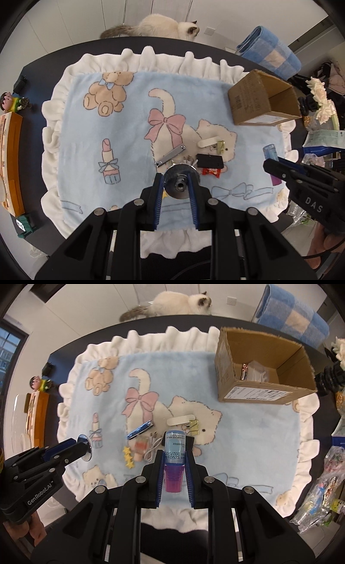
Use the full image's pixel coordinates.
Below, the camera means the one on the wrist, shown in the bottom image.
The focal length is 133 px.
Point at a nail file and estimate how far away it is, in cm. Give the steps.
Location: (180, 420)
Opposite edges: (166, 423), (195, 418)
Size in the image = sqrt((195 - 166)^2 + (423 - 418)^2) = 29 px
Actual size ≈ 6.6 cm
Depth = focal length * actual size / size in the image = 133 * 6.6 / 29 = 30.3 cm
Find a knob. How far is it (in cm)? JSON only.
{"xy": [88, 455], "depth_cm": 14.8}
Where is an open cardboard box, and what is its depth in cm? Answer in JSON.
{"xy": [258, 391], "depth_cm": 18.8}
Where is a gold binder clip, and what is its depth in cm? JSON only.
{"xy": [194, 425], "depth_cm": 28.6}
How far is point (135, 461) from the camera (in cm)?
30.5
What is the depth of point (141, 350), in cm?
33.4
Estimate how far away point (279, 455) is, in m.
0.249
